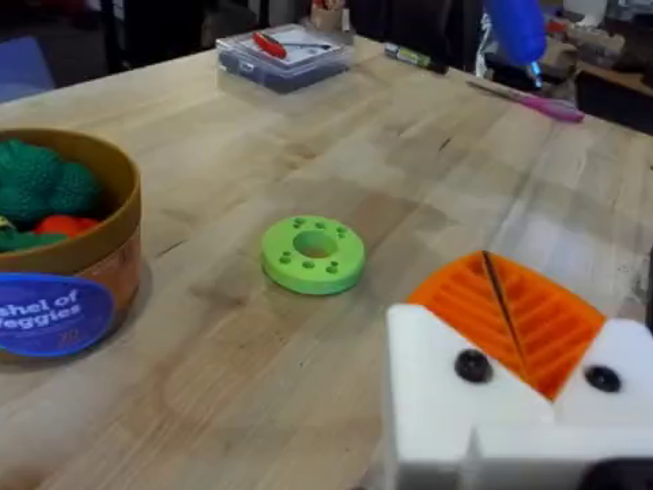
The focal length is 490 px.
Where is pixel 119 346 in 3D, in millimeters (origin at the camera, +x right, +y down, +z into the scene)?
(-137, 67, 339)

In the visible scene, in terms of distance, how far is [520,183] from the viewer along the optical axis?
0.610 metres

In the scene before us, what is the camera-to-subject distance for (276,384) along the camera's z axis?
1.084 ft

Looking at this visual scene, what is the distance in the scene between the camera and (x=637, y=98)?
159.9 centimetres

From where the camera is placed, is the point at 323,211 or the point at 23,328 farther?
the point at 323,211

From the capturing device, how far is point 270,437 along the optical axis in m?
0.300

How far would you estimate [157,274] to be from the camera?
0.398 metres

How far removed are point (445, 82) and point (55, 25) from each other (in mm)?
3180

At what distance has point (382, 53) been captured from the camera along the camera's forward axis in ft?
3.134

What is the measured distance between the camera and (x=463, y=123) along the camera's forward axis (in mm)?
736

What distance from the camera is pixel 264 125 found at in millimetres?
634

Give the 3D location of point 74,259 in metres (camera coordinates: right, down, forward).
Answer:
(-0.135, 0.008, 0.277)

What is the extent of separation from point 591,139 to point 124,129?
2.217 ft

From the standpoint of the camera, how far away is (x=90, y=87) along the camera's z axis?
646 mm

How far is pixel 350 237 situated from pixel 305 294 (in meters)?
0.070

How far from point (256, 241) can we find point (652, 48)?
6.329 feet

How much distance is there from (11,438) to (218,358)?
0.118 m

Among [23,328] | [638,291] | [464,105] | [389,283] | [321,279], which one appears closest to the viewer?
[23,328]

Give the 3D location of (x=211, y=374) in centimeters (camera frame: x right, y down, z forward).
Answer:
(-7.5, 8.5, 33.0)

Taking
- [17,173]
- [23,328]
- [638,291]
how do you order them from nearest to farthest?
1. [23,328]
2. [17,173]
3. [638,291]

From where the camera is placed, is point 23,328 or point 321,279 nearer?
point 23,328

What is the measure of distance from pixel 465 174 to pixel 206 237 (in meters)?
0.332

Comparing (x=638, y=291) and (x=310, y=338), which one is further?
(x=638, y=291)
